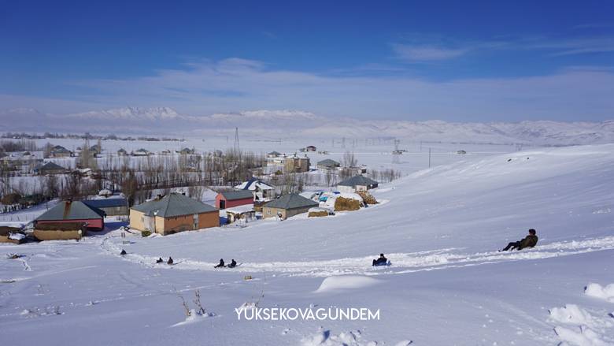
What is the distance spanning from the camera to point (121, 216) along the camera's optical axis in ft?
125

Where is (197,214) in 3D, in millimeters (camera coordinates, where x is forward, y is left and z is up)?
(30094, 8333, -3189)

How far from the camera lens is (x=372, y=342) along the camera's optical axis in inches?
168

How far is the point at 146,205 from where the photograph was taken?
3045 centimetres

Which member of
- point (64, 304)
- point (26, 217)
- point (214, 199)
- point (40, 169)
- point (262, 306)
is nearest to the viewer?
point (262, 306)

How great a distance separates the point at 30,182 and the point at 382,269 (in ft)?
198

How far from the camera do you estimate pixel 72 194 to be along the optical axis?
151 feet

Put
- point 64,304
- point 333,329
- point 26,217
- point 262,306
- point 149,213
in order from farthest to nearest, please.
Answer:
point 26,217 → point 149,213 → point 64,304 → point 262,306 → point 333,329

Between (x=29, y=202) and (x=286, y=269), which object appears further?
(x=29, y=202)

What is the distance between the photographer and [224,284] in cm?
1066

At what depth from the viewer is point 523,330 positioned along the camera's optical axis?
4477 millimetres

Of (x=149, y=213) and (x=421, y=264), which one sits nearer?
(x=421, y=264)

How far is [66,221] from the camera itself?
29.7 metres

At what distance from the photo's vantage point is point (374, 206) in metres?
29.0

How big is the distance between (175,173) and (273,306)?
61.1 metres

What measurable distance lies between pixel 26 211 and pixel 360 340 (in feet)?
148

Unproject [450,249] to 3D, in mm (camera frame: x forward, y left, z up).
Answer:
(12617, -4604, -2447)

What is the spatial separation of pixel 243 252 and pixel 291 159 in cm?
5939

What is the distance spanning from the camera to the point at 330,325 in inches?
190

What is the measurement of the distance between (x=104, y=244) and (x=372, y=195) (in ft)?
73.5

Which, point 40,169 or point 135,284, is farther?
point 40,169

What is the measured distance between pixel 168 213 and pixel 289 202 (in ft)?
31.9

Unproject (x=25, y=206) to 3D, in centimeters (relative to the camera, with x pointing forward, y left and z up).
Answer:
(4119, 2944, -354)
